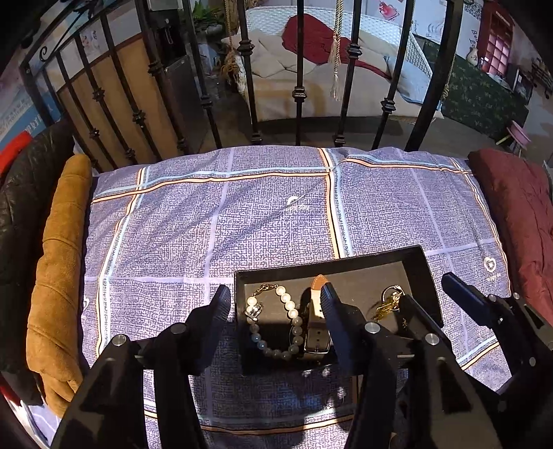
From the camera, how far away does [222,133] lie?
1189 mm

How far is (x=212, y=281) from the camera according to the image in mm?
220

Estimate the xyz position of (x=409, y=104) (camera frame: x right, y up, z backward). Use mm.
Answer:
(660, 637, -758)

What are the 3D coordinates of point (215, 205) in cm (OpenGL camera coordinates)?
(-8.2, 3.6, -27.5)

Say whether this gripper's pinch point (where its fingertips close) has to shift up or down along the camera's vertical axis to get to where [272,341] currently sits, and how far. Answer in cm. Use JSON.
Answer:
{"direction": "down", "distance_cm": 7.3}

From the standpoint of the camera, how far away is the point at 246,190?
0.28 m

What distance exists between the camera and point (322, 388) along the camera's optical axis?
6.44 inches

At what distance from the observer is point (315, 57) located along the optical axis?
0.91m

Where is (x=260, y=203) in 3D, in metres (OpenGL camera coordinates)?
(-0.021, 0.037, -0.270)

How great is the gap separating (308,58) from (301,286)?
4.193 ft

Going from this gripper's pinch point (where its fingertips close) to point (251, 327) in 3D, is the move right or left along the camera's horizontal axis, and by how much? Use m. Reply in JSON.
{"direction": "left", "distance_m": 0.025}

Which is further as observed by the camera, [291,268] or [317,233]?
[317,233]

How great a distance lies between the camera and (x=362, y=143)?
1129 millimetres

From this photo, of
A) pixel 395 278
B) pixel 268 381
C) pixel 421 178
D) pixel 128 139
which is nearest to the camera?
pixel 268 381

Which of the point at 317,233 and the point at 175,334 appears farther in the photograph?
the point at 317,233

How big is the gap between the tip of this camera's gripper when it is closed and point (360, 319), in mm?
59

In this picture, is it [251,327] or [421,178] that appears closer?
[251,327]

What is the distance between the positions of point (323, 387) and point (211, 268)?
17.6cm

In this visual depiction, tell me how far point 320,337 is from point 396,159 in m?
0.32

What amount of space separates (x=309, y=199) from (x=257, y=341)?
0.590 feet

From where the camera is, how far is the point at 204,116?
1.14m

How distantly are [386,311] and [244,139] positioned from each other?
3.816ft

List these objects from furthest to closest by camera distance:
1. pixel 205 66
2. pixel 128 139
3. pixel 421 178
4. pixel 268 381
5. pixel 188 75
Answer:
1. pixel 205 66
2. pixel 188 75
3. pixel 128 139
4. pixel 421 178
5. pixel 268 381

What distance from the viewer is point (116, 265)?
0.745 ft

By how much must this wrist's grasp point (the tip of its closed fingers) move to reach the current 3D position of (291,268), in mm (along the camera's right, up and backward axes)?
(14, 2, -61)

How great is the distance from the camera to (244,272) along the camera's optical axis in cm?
18.9

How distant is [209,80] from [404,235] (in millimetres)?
1715
